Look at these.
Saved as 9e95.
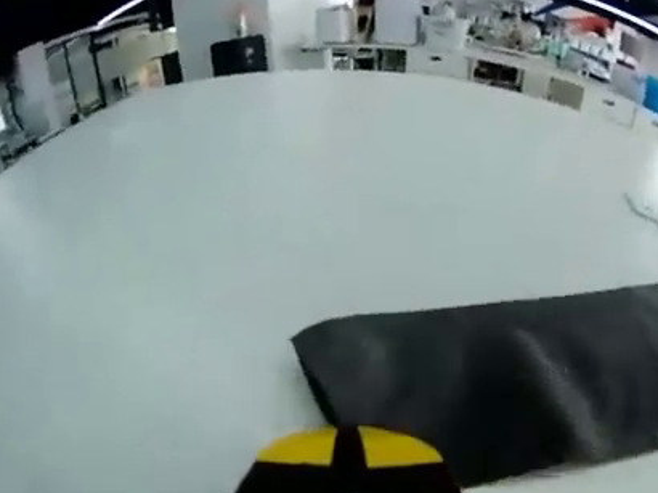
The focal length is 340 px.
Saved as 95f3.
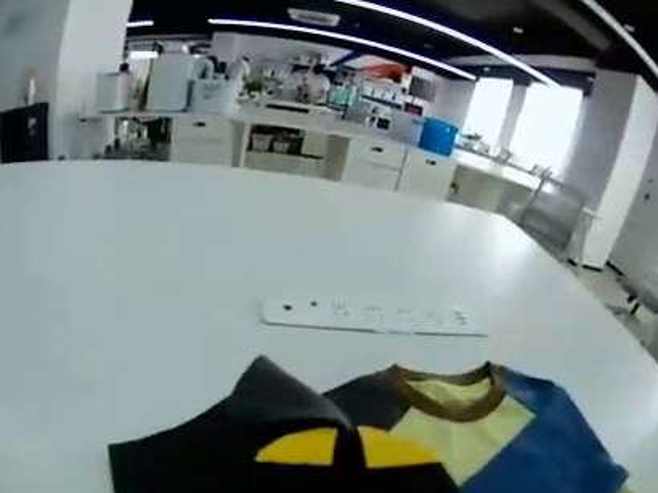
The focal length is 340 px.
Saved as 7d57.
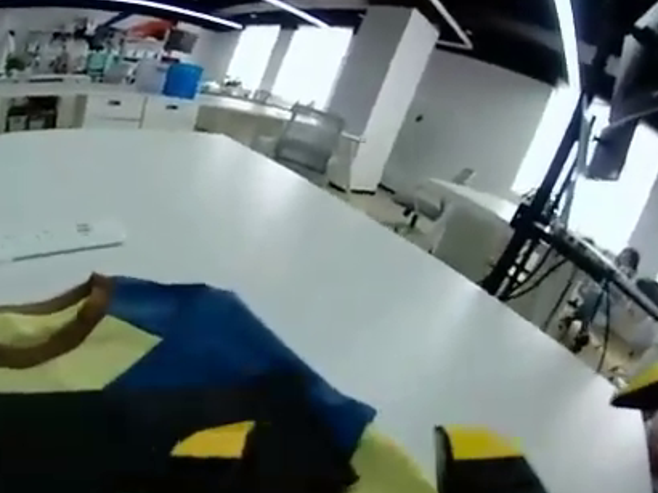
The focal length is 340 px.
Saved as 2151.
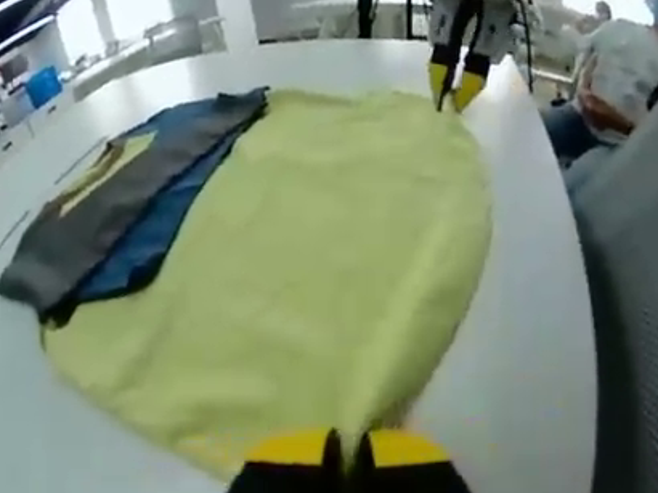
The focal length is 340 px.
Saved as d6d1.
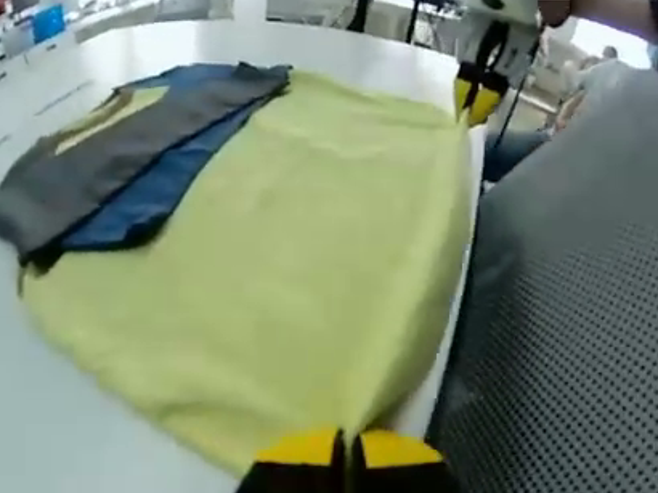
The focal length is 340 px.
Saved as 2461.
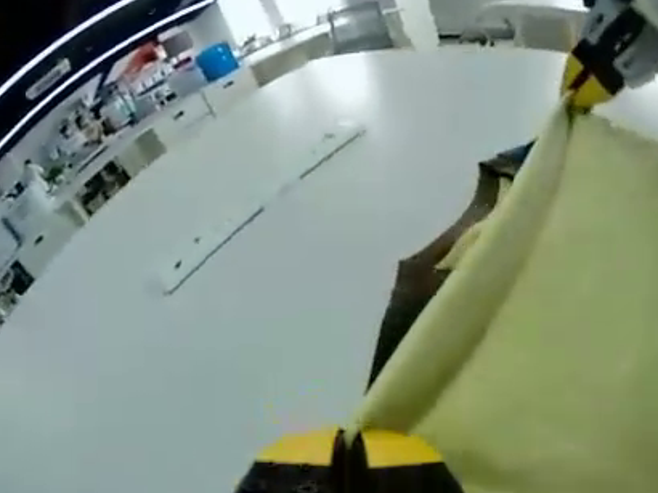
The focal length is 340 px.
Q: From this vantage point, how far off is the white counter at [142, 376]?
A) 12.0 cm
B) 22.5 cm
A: B
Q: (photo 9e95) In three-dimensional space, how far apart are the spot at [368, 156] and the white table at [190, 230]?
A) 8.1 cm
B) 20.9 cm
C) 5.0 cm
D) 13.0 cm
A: B
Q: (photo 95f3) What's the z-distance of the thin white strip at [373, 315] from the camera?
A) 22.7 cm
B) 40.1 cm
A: B
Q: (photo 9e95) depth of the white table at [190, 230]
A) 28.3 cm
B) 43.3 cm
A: A
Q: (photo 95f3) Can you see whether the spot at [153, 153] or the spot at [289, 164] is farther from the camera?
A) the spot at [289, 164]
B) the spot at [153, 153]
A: A
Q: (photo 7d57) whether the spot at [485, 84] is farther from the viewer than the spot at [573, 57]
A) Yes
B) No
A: A
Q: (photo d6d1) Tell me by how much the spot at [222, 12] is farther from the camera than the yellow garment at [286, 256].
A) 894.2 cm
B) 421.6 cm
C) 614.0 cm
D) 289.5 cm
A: D
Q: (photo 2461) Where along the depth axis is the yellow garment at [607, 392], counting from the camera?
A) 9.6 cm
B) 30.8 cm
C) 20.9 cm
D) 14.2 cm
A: A
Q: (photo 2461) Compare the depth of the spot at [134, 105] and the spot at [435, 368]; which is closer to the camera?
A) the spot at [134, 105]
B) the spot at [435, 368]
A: B
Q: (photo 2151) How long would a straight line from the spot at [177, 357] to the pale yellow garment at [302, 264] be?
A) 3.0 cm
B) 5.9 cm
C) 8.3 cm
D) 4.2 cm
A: C
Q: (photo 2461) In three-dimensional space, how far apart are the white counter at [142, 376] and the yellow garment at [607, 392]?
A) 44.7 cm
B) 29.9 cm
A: B
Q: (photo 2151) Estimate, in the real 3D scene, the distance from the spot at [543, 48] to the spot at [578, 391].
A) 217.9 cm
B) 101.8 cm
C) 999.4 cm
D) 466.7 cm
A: D
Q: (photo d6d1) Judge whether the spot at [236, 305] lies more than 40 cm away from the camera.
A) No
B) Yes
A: A
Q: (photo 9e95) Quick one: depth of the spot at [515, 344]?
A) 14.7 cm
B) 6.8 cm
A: A
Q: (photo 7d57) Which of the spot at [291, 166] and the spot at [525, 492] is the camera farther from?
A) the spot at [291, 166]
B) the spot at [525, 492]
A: A
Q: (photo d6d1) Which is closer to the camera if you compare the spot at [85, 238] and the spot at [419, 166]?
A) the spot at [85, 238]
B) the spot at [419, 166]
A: A
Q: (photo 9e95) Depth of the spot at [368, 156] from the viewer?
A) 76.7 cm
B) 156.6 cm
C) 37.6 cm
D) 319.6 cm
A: C
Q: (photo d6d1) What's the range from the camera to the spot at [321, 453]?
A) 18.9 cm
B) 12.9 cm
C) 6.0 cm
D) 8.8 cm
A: D
